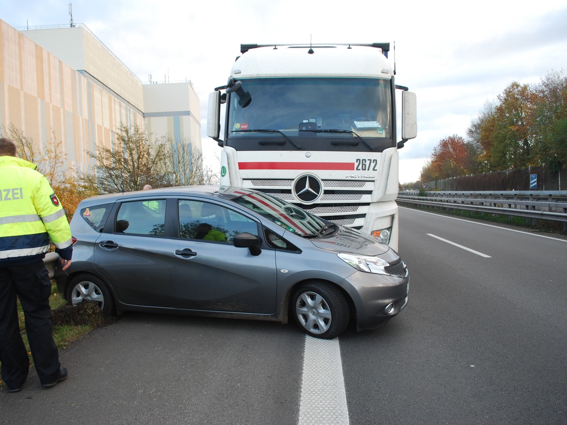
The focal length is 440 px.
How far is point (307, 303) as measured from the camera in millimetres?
4352

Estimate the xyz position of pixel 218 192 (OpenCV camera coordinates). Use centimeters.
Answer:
(-75, -23, 509)

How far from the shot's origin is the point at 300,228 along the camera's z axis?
4801mm

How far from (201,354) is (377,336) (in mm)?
1743

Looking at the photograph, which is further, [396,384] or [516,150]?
[516,150]

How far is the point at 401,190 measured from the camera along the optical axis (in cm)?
4932

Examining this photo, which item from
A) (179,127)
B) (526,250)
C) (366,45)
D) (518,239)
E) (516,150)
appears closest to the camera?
(366,45)

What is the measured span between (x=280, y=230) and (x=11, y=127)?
1088 inches

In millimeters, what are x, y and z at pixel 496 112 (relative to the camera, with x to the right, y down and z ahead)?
(23107, -10783, 48010)

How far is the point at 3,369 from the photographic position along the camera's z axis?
339 cm

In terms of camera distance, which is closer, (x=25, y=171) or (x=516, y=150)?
(x=25, y=171)

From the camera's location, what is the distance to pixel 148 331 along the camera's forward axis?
469 centimetres

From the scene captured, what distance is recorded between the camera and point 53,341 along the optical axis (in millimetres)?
3482

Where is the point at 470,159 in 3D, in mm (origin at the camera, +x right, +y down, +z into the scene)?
(25352, -7257, 60079)

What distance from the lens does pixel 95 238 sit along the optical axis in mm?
5020

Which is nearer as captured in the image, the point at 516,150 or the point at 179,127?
the point at 516,150

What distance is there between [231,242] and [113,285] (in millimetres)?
1469

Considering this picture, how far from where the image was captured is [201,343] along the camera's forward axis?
426 cm

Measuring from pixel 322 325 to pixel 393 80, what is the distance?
4.34 metres

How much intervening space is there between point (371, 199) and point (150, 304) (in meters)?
3.35

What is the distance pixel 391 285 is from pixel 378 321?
0.37 meters

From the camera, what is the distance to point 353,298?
417 cm

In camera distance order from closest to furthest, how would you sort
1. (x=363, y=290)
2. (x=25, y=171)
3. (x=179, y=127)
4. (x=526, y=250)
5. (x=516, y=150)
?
1. (x=25, y=171)
2. (x=363, y=290)
3. (x=526, y=250)
4. (x=516, y=150)
5. (x=179, y=127)
